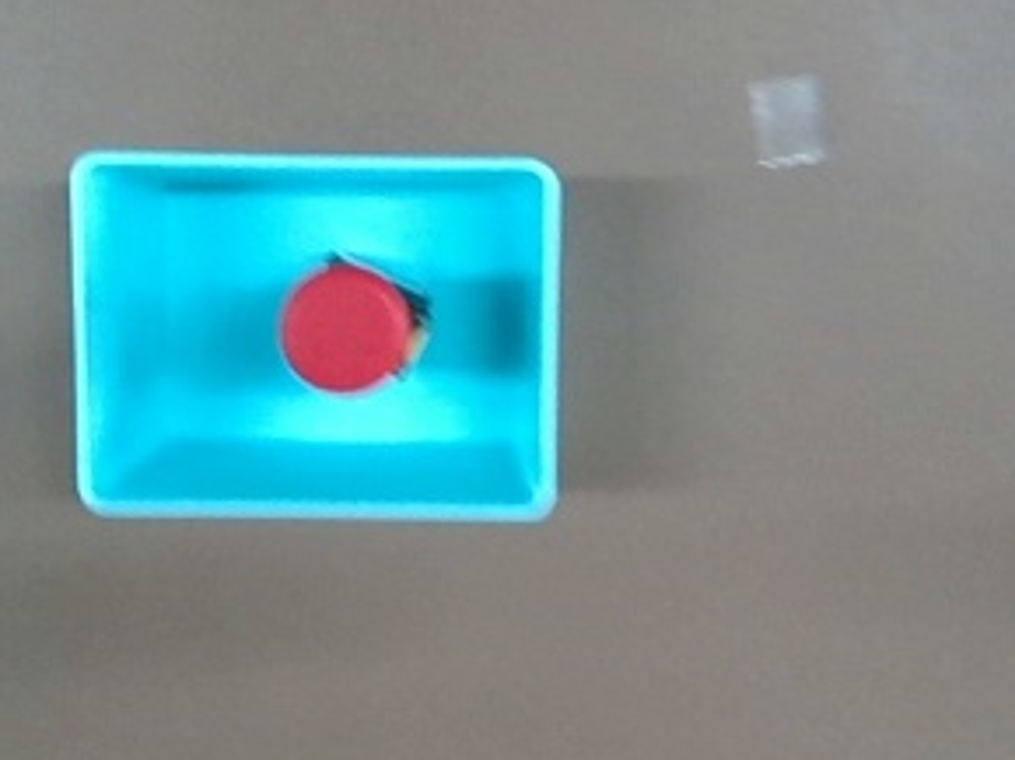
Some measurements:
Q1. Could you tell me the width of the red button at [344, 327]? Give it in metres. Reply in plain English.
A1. From the image, the width of the red button at [344, 327] is estimated at 0.039 meters.

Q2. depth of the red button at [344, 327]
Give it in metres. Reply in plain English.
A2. From the look of it, the red button at [344, 327] is 0.397 meters from the camera.

